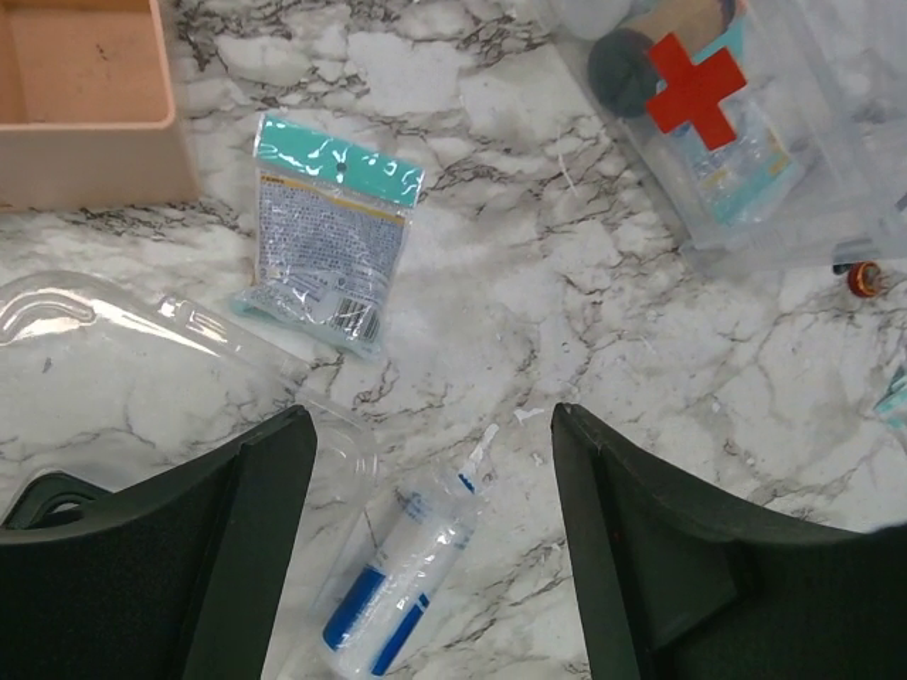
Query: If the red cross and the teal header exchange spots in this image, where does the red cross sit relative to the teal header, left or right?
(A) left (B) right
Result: A
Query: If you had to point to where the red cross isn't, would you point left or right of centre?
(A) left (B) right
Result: A
